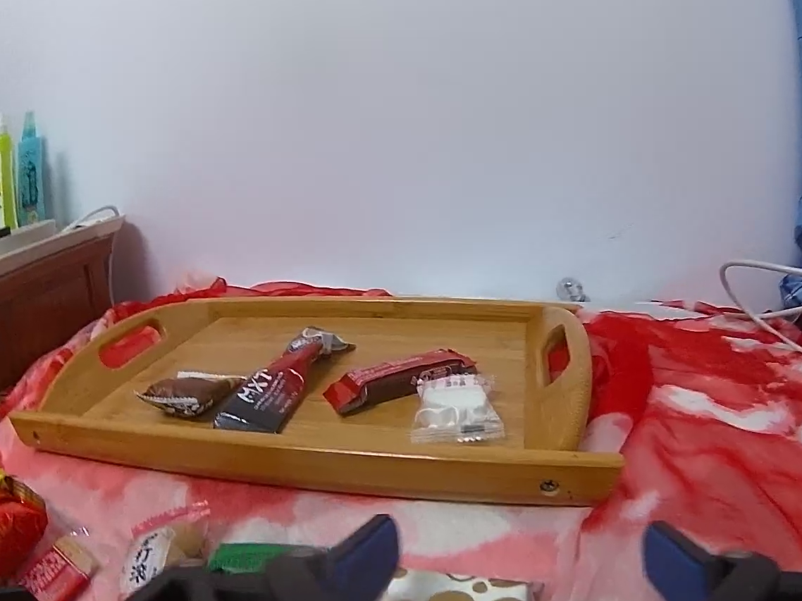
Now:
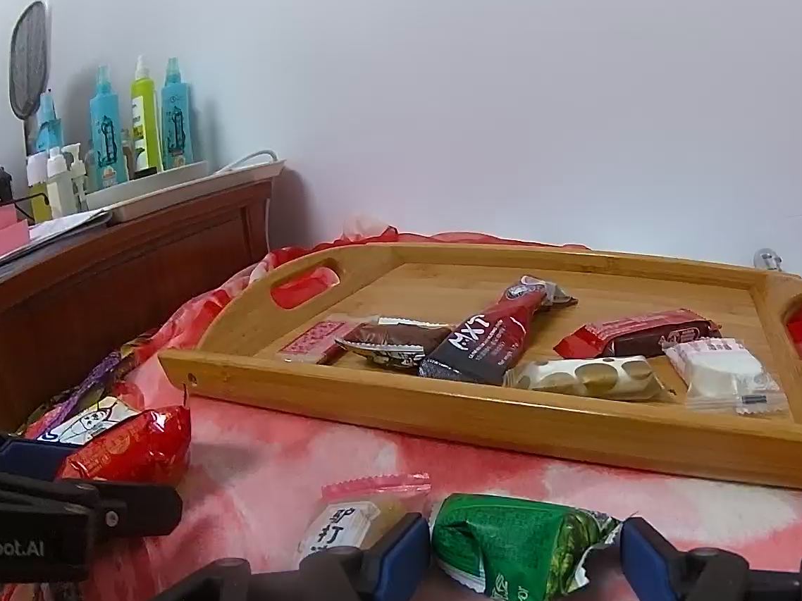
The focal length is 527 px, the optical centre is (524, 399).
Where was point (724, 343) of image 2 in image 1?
[462, 379]
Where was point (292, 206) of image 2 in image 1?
[132, 260]
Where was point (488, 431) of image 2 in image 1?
[254, 471]
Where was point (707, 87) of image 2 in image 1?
[509, 128]
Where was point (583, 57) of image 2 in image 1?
[393, 106]
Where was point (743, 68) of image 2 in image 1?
[545, 107]
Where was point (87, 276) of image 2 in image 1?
out of view
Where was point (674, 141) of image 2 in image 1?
[476, 182]
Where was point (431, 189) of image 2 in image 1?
[255, 239]
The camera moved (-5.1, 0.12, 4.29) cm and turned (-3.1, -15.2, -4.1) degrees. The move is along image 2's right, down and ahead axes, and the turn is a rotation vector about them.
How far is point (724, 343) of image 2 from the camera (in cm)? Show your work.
In image 1: (462, 379)
Lens distortion: too large to triangulate
Estimated depth ≈ 23.5 cm
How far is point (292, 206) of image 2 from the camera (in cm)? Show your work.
In image 1: (132, 260)
Lens distortion: too large to triangulate
Estimated depth ≈ 67.1 cm
